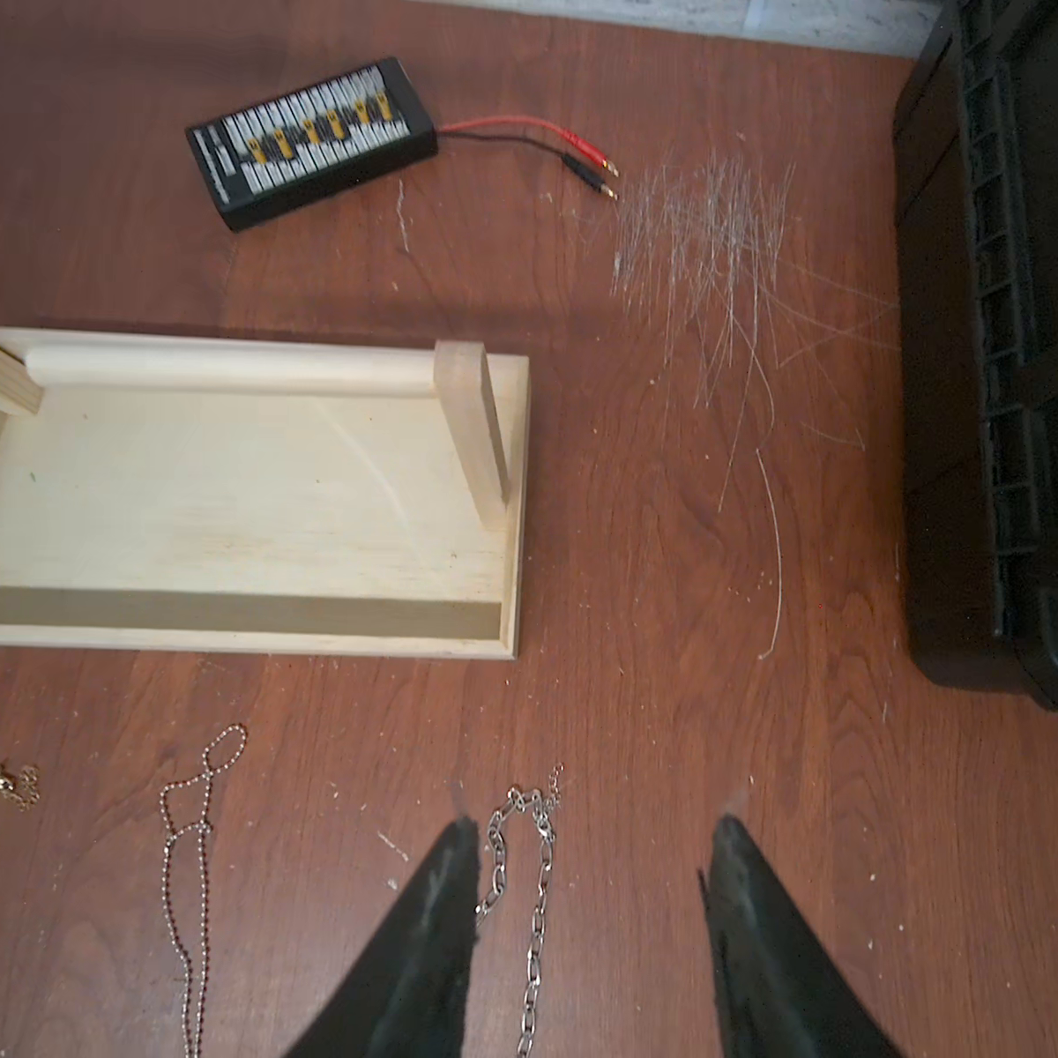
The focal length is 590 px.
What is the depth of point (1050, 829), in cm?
32.2
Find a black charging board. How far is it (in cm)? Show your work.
Pixel: (316, 141)
Endpoints: (205, 182), (418, 100)
Size in pixels = sqrt((418 - 205)^2 + (182 - 100)^2) = 228 px
Physical size ≈ 14.1 cm
Depth = focal length * physical size / size in pixels = 590 * 14.1 / 228 = 36.5 cm
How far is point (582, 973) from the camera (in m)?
0.28
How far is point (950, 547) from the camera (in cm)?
29.3
